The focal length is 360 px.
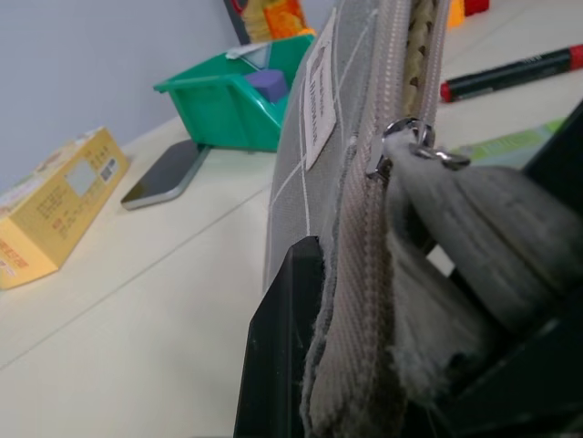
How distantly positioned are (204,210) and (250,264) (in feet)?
0.34

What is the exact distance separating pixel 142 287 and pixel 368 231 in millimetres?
219

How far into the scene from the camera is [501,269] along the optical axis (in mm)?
61

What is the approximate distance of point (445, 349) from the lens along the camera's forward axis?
6.6 centimetres

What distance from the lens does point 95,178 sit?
40.5 centimetres

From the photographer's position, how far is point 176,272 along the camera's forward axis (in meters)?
0.25

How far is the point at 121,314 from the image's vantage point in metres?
0.23

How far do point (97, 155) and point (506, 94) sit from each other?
0.42m

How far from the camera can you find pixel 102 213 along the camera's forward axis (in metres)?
0.39

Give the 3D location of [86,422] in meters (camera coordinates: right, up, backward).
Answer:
(-0.097, -0.096, -0.170)

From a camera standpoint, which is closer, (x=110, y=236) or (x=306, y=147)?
(x=306, y=147)

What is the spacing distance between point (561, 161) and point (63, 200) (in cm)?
39.3

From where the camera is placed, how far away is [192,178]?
37.8cm

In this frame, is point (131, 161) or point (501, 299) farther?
point (131, 161)

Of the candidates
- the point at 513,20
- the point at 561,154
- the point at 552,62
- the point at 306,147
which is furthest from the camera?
the point at 513,20

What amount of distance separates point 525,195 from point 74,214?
1.273ft

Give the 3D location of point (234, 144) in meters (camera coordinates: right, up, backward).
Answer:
(-0.059, 0.080, -0.381)

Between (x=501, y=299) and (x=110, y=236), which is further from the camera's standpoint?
(x=110, y=236)

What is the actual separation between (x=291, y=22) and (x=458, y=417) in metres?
0.61

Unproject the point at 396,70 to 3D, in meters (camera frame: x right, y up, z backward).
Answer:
(0.024, 0.034, -0.081)

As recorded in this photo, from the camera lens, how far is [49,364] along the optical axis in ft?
0.71

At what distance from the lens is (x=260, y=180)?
31.8cm

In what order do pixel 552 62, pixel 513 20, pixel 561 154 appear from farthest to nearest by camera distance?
1. pixel 513 20
2. pixel 552 62
3. pixel 561 154
